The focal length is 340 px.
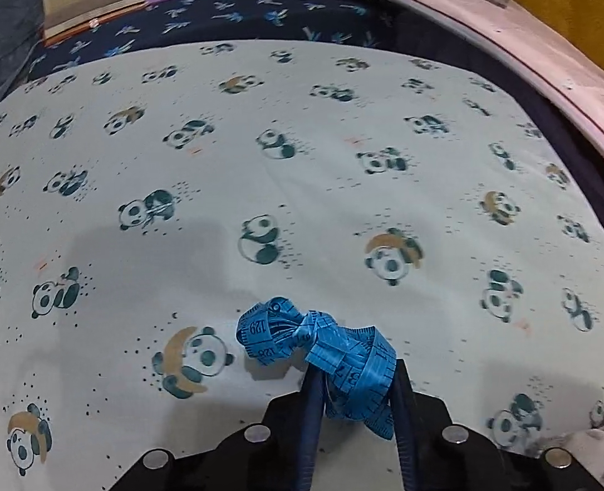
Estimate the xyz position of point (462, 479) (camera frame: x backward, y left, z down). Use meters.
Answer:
(-0.052, -0.031, 0.047)

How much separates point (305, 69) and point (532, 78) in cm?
33.0

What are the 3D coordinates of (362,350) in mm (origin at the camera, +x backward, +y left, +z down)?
(-101, -18, 32)

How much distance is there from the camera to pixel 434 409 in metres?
0.077

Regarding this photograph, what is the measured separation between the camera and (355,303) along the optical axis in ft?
0.529

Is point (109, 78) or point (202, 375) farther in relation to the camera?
point (109, 78)

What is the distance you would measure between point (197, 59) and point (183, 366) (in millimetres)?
294

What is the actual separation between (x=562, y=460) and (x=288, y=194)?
18.0cm

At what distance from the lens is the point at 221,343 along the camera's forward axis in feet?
0.474

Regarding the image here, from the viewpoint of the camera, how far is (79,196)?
18.8cm

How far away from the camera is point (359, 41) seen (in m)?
0.632

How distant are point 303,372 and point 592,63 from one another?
3.739 feet

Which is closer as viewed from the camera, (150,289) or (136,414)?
(136,414)

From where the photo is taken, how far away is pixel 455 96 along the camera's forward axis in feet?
1.001

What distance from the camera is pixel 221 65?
0.952 feet

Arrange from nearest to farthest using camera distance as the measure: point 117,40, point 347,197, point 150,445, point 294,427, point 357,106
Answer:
point 294,427 < point 150,445 < point 347,197 < point 357,106 < point 117,40

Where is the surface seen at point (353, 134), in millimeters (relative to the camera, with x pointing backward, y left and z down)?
(-237, -35, -81)

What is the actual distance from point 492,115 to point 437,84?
66mm

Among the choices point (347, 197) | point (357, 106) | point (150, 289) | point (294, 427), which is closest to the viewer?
point (294, 427)

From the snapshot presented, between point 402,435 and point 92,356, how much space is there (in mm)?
139

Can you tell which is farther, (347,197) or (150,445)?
(347,197)

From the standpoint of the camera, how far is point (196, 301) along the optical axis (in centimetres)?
15.5

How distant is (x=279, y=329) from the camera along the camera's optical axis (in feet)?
0.335
